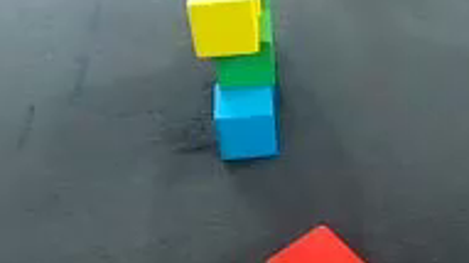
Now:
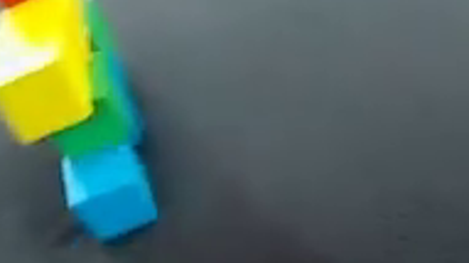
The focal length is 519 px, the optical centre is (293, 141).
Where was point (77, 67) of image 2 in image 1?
[255, 13]
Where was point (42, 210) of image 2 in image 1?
[178, 125]
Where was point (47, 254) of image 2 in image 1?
[173, 160]
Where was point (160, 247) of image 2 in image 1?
[270, 175]
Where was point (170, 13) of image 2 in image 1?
[315, 8]
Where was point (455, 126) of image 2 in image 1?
out of view
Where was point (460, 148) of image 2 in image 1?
out of view
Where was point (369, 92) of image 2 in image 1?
[466, 107]
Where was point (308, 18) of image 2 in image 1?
[428, 41]
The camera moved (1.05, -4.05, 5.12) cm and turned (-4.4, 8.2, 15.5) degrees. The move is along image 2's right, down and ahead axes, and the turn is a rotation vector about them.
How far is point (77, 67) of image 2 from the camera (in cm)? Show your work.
Match in image 1: (255, 13)
Lens distortion: too large to triangulate
Depth ≈ 17.9 cm
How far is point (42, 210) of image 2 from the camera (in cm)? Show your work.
Match in image 1: (178, 125)
Lens distortion: too large to triangulate
Depth ≈ 23.3 cm
